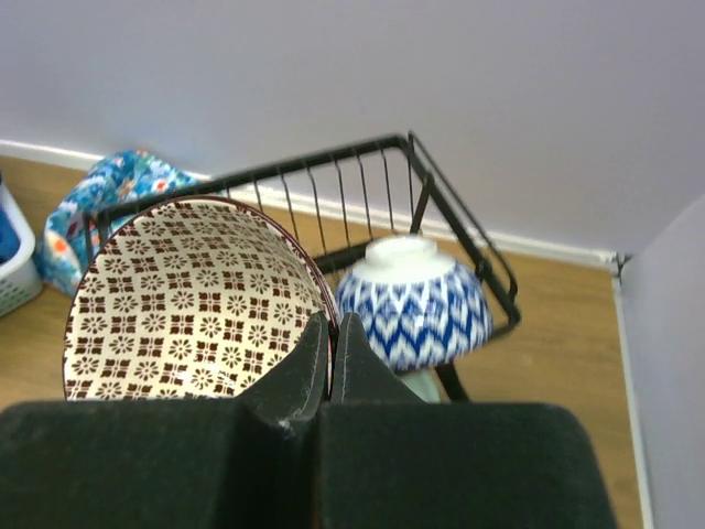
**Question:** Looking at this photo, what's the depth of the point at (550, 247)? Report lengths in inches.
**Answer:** 25.7 inches

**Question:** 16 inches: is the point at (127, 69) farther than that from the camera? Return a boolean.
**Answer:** true

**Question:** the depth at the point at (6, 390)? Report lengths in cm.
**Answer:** 49.6 centimeters

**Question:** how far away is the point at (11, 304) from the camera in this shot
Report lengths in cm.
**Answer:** 52.7 centimeters

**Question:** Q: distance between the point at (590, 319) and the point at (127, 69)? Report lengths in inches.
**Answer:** 27.2 inches

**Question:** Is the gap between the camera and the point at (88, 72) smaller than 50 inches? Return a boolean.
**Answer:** true

